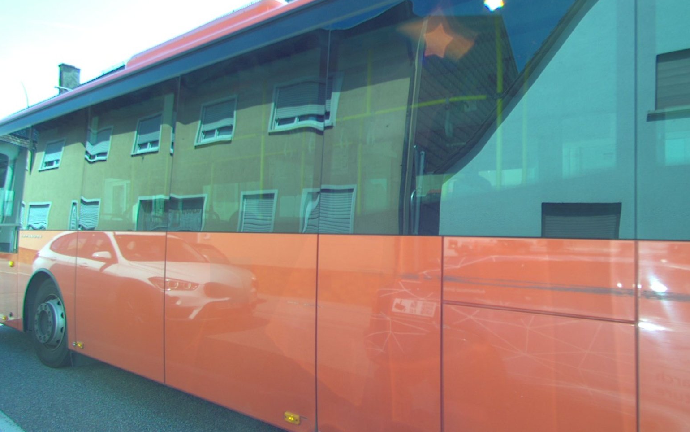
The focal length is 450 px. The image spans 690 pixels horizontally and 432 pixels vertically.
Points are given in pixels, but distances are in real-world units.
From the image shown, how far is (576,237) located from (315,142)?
4050 millimetres

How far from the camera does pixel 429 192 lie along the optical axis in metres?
2.14

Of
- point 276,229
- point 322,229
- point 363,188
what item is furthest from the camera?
point 276,229

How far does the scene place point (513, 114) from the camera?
1996 millimetres

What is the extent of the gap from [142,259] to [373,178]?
218 cm

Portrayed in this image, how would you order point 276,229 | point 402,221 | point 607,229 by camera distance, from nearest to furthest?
point 607,229 < point 402,221 < point 276,229

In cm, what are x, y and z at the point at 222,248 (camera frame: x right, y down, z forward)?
(-81, 21, 297)

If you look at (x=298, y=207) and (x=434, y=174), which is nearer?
(x=434, y=174)

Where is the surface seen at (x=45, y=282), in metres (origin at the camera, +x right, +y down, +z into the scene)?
(-3.30, 0.71, 4.91)

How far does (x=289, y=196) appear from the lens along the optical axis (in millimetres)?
2749

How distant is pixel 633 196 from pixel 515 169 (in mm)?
437

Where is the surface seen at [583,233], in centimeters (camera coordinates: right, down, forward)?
(92, 7, 173)

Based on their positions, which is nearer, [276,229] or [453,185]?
[453,185]

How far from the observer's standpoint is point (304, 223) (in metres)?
2.63

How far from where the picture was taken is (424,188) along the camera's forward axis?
2.19 meters

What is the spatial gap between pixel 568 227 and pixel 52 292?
5127 mm

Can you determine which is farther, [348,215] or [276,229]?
[276,229]

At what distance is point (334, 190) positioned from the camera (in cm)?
254

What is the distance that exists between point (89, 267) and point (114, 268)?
46cm

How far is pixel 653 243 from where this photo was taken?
160 centimetres

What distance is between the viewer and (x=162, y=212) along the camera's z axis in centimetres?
322

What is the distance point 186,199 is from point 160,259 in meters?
0.49

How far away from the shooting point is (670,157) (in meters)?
1.65
